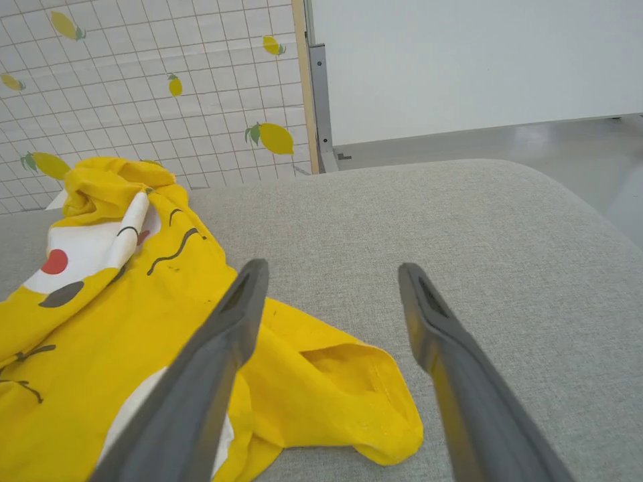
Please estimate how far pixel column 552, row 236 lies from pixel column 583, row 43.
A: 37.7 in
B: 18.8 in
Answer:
A
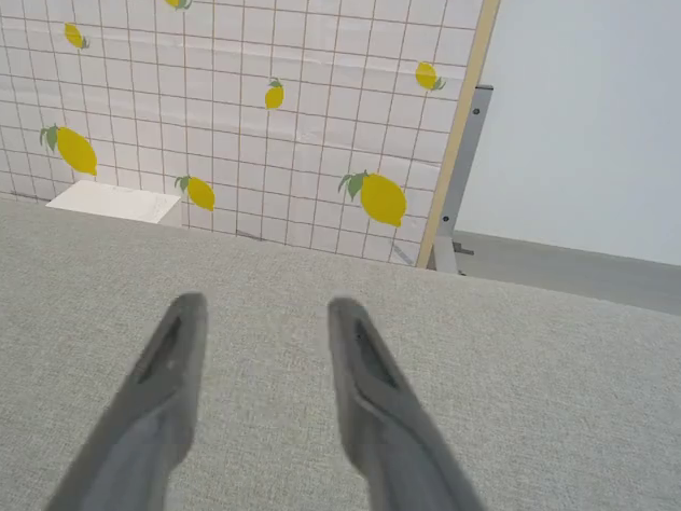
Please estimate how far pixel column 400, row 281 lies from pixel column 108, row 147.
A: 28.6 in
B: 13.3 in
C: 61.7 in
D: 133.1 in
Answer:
A
